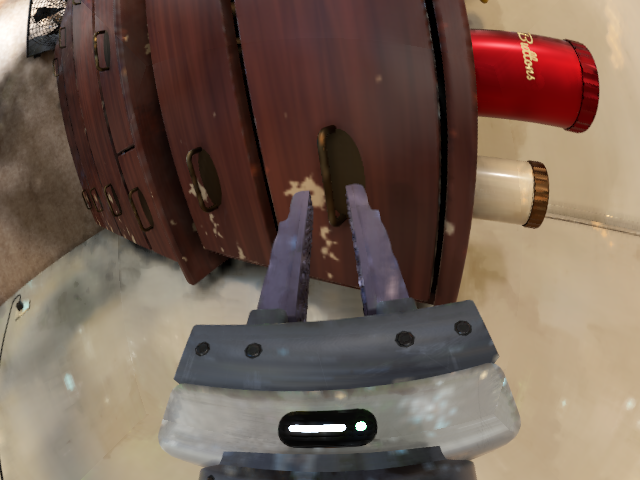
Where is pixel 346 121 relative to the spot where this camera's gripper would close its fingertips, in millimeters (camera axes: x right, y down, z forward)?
(15, -67, 21)

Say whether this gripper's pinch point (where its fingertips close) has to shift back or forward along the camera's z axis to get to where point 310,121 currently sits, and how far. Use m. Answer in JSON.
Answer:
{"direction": "forward", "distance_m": 0.036}

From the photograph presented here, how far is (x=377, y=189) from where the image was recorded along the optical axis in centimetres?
20.5

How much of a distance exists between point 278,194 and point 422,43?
194 millimetres

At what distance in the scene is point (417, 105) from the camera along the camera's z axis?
0.507 ft

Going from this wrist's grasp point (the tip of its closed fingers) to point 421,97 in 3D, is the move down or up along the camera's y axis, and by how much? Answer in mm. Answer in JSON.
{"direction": "up", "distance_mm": 72}

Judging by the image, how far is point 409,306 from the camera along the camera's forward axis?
0.240 ft

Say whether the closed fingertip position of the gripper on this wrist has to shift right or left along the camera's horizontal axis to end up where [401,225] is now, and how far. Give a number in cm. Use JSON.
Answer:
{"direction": "right", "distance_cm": 6.3}

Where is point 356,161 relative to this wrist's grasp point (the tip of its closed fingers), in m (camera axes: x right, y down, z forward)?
(0.023, -0.037, 0.034)

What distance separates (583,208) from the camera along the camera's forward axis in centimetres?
42.4

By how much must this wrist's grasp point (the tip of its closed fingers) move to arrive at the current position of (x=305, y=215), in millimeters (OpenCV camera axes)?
(-14, 14, -32)

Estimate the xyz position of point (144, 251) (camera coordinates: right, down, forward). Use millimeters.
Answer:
(-528, 35, 649)

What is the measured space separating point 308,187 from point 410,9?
0.582 feet

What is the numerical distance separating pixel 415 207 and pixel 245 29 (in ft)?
0.742

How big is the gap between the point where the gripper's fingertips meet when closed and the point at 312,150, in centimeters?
7.3

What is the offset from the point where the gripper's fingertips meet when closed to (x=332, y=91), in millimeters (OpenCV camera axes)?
(4, -90, 13)

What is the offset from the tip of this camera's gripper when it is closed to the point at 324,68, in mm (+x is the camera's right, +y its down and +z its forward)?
(-3, -108, 5)

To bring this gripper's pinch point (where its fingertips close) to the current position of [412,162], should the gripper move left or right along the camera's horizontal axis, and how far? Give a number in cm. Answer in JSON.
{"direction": "right", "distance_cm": 6.3}

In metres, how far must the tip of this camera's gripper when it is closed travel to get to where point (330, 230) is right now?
0.087

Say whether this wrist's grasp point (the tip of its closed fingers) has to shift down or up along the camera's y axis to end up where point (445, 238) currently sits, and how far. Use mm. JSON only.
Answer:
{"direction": "down", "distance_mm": 25}
